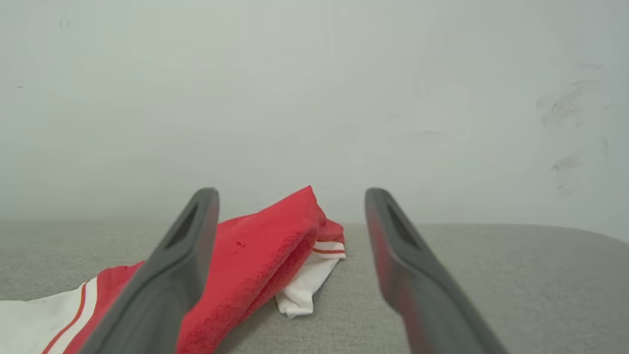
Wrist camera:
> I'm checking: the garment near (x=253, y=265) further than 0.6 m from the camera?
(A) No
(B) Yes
(A)
